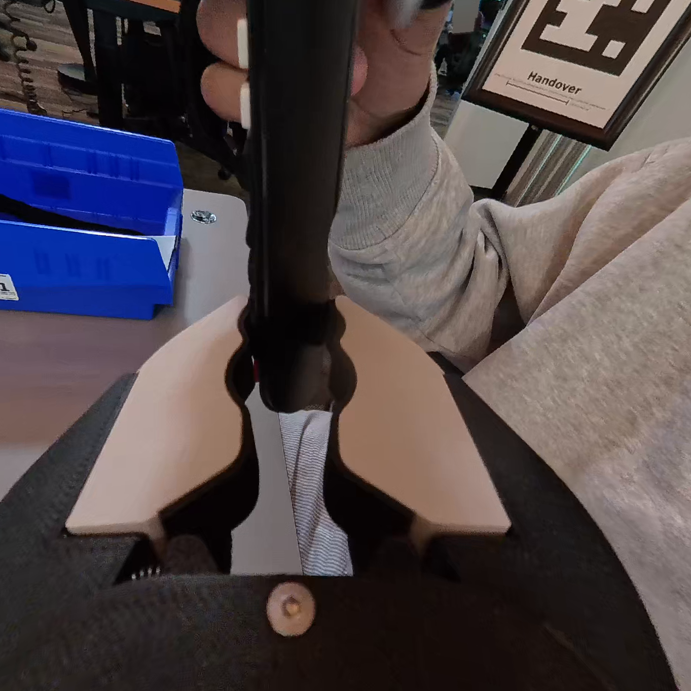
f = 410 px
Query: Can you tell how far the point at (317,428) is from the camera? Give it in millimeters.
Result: 460 millimeters
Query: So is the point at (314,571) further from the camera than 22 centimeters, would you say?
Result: yes
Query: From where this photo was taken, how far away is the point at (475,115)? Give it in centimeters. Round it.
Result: 278 centimeters
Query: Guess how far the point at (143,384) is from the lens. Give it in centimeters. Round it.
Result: 9 centimeters
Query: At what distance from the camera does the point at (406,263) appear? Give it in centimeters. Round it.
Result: 30 centimeters
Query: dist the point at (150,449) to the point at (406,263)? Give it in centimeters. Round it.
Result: 25 centimeters
